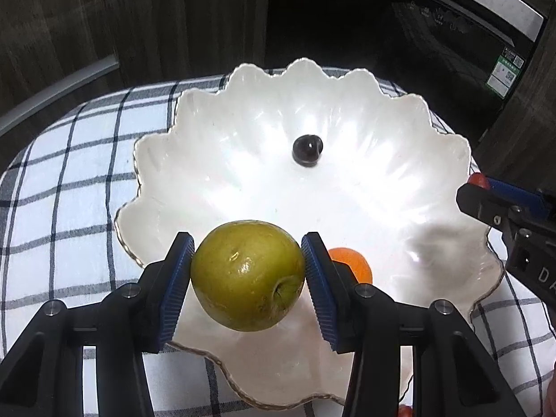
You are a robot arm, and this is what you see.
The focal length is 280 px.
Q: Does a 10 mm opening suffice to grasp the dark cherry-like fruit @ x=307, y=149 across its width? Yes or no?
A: No.
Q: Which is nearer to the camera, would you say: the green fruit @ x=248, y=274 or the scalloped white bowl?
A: The green fruit.
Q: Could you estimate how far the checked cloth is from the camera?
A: 242 mm.
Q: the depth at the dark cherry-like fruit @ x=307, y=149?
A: 245 mm.
